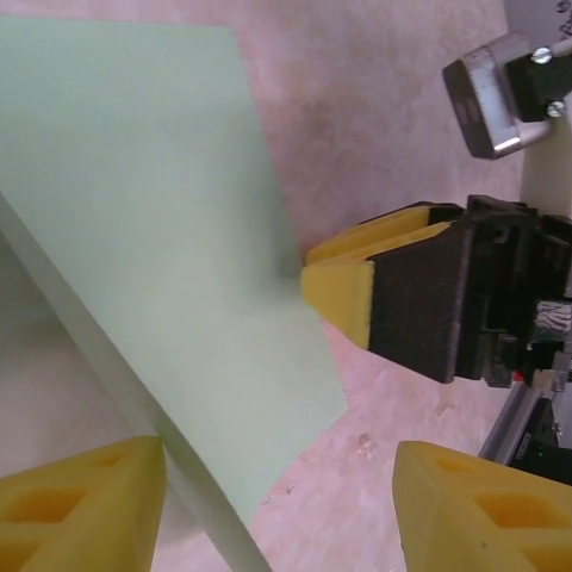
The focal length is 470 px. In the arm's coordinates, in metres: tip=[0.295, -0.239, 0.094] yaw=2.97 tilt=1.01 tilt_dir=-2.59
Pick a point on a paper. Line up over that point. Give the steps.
Paper: pixel (109, 143)
Spot straight below the gripper: (81, 422)
Offset right in the picture ≈ 0.001 m
Offset up in the picture ≈ 0.092 m
Picture right, in the arm's axes = (cos(yaw), sin(yaw)) = (cos(2.97), sin(2.97)) = (-0.985, 0.171)
Picture up, in the arm's axes = (-sin(yaw), cos(yaw)) = (-0.171, -0.985)
Move = offset right · picture right + offset up · picture up = 0.001 · (-0.985, 0.171) + 0.092 · (-0.171, -0.985) = (-0.017, -0.090) m
Target = tip + move = (0.295, -0.239) + (-0.017, -0.090) = (0.278, -0.329) m
Length of the move = √((-0.017)² + (-0.090)²) = 0.092 m
Lined up before the move (within 0.02 m)? 0.092 ≥ 0.02, so no
